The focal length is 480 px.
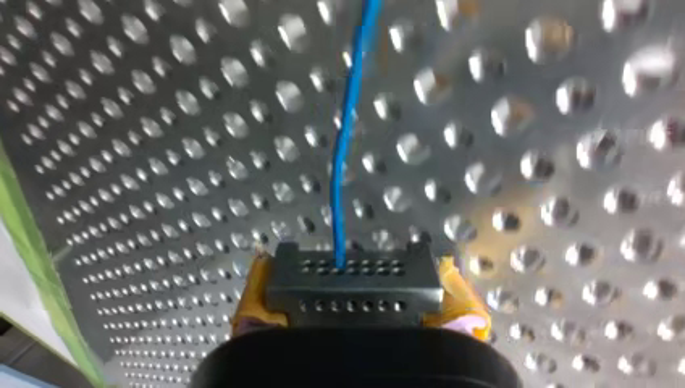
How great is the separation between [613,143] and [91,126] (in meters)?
0.195

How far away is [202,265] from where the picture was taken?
0.764 feet

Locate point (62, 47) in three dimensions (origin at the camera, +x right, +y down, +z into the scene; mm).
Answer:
(-107, -61, 185)

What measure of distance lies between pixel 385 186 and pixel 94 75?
12.1 centimetres

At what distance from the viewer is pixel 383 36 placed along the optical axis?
117 mm

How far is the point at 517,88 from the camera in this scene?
4.26 inches

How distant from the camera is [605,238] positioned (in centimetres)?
11.9

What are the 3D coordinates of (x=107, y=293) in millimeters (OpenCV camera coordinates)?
(-158, 57, 325)

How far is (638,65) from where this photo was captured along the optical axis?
0.094 metres

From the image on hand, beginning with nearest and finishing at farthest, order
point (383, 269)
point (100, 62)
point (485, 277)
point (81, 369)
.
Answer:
point (383, 269)
point (485, 277)
point (100, 62)
point (81, 369)

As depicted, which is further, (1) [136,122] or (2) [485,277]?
(1) [136,122]

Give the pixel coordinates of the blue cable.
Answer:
(341,146)

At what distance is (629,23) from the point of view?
0.298 feet

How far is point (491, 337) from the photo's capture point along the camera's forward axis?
0.162 metres

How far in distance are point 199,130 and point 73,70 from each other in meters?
0.062

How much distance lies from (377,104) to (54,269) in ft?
1.042

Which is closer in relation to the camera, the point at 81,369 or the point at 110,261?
the point at 110,261

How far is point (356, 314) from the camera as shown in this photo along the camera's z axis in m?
0.112
